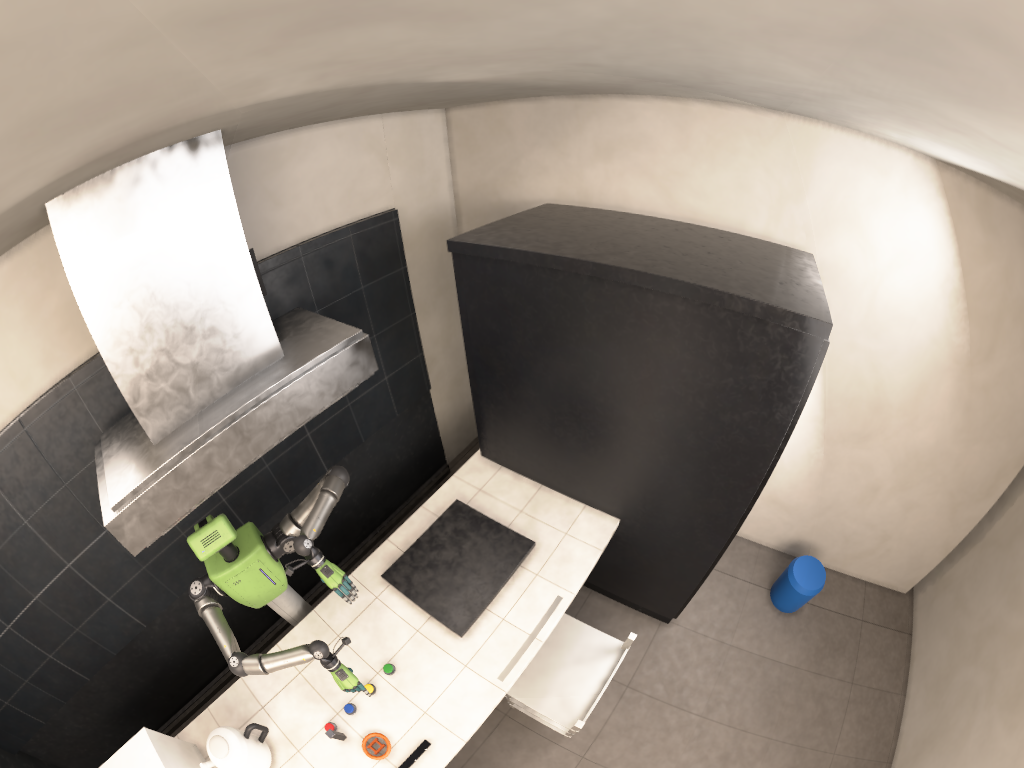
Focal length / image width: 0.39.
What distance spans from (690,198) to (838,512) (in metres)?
2.130

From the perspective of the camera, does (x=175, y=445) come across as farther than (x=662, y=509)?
No

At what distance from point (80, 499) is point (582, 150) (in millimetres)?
2880

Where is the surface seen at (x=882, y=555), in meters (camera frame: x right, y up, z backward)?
(2.581, -1.195, -1.748)

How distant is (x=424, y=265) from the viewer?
2416 mm

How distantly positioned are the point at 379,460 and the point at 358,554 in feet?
2.391

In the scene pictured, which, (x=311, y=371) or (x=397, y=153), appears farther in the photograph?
(x=397, y=153)

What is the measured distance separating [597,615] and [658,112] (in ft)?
9.152

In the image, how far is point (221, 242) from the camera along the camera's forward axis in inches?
36.19

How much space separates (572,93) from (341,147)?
116.9 cm

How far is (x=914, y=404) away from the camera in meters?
1.317

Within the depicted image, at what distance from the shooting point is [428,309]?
2576mm

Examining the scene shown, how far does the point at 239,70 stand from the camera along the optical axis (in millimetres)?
364

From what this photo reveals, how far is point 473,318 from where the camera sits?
1.633 m

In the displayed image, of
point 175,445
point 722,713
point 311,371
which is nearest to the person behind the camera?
point 175,445

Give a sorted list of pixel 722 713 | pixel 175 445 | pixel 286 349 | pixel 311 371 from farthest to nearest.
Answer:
1. pixel 722 713
2. pixel 286 349
3. pixel 311 371
4. pixel 175 445

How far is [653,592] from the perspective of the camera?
1.950 metres

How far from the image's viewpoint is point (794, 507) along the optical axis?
2.082 m

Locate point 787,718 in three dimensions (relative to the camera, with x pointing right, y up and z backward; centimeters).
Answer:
(162.0, -196.6, -135.3)

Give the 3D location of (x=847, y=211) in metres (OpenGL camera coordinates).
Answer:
(1.452, 0.746, -1.186)

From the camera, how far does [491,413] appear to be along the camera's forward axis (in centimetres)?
190.9

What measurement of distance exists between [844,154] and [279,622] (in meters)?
4.048

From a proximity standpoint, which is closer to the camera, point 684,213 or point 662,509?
point 662,509
